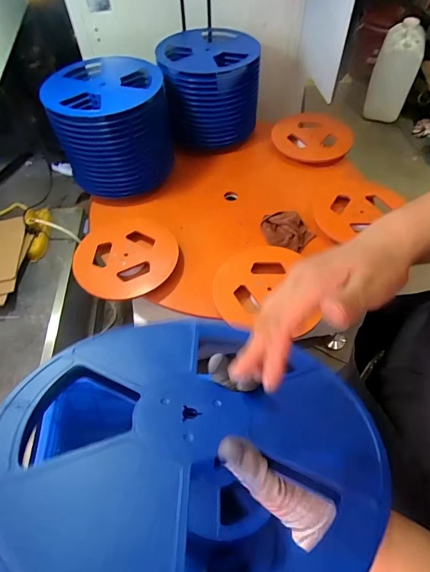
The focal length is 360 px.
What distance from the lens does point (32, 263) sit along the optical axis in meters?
1.062

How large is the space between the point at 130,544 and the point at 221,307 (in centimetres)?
66.6

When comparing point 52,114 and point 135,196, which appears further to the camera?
point 135,196

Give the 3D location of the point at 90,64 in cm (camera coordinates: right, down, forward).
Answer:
(-38.5, -68.8, 110.8)

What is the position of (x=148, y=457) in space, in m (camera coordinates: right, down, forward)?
(-0.051, 0.132, 0.274)

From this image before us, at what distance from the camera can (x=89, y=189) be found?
1101 millimetres

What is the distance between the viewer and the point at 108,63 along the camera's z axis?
1.089 meters

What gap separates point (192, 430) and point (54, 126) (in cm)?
95.1

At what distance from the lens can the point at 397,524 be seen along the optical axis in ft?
0.961

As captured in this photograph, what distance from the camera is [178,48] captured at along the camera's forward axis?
117.0cm

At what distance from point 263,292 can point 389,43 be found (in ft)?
6.350

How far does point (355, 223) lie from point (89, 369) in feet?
2.807

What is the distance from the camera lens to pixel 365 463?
0.897 feet

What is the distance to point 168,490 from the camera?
0.254m

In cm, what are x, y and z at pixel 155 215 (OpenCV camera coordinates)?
(-17.6, -20.9, 106.0)

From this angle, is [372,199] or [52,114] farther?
[372,199]

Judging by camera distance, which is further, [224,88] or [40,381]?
[224,88]

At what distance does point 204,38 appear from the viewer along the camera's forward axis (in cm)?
124.2

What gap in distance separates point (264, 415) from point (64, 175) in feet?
6.814

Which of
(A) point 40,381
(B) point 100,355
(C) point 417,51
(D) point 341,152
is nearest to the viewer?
(A) point 40,381

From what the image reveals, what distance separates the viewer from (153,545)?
0.221m

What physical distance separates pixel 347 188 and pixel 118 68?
34.39 inches

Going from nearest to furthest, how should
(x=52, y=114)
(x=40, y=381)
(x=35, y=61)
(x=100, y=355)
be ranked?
(x=40, y=381) → (x=100, y=355) → (x=52, y=114) → (x=35, y=61)
